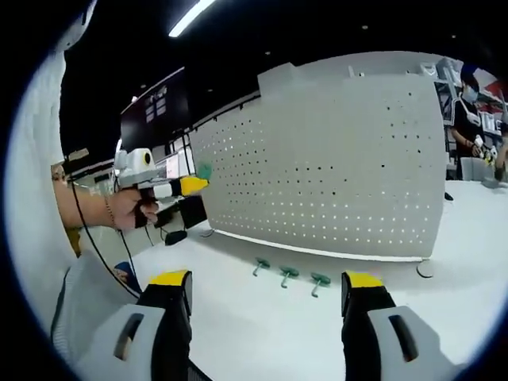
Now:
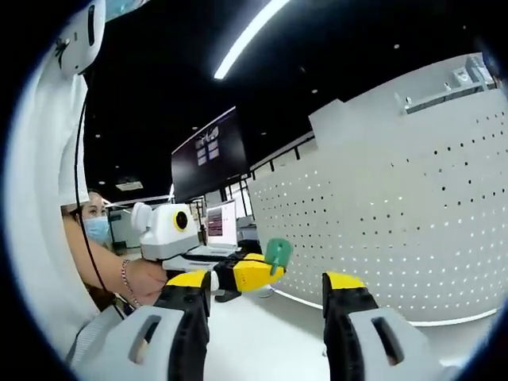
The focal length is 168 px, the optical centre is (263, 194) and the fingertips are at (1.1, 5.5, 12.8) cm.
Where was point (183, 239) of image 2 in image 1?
[149, 170]
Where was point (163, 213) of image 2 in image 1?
[137, 153]
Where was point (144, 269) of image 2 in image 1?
[124, 195]
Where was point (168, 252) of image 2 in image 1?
[140, 179]
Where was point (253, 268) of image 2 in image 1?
[191, 179]
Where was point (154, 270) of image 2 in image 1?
[132, 193]
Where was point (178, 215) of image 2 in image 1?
[146, 155]
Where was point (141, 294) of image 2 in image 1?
[123, 214]
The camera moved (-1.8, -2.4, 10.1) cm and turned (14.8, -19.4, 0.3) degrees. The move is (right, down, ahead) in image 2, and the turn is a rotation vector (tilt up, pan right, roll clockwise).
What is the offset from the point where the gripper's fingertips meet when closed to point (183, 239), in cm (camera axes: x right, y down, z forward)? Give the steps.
Match in image 1: (149, 170)
Lens distortion: too large to triangulate
Depth by eye ≈ 19.0 cm
Right of the camera ≈ -10.1 cm
Down from the camera ≈ 5.6 cm
Offset = (right, down, depth) − fingertips = (-10.1, 5.6, 19.0) − (1.1, 5.5, 12.8) = (-11.2, 0.1, 6.2) cm
Is that point where the fingertips would close? no
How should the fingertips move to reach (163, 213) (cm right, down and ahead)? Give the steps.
Match in image 1: (137, 153)
Lens distortion: too large to triangulate
Depth by eye ≈ 17.3 cm
Right of the camera ≈ -11.8 cm
Down from the camera ≈ 2.2 cm
Offset = (right, down, depth) − fingertips = (-11.8, 2.2, 17.3) − (1.1, 5.5, 12.8) = (-12.9, -3.3, 4.5) cm
Is that point where the fingertips would close? no
